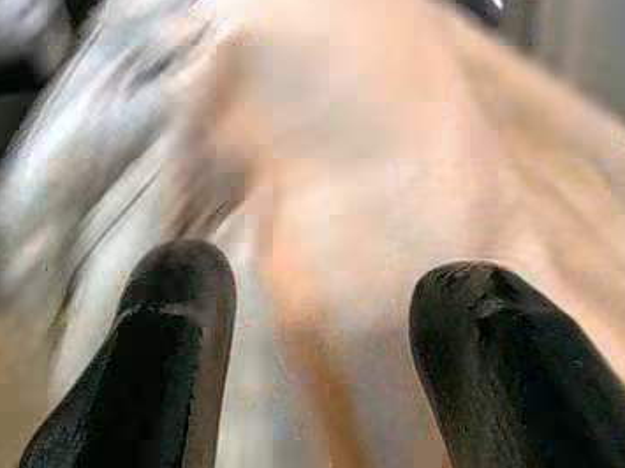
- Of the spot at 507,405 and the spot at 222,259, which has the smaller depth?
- Between the spot at 222,259 and the spot at 507,405, the nearer to the camera turns out to be the spot at 507,405.
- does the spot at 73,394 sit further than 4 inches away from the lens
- No
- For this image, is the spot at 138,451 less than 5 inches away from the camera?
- Yes
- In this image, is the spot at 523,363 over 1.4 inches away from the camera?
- Yes
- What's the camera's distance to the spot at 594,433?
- The estimated depth of the spot at 594,433 from the camera is 2.6 inches.
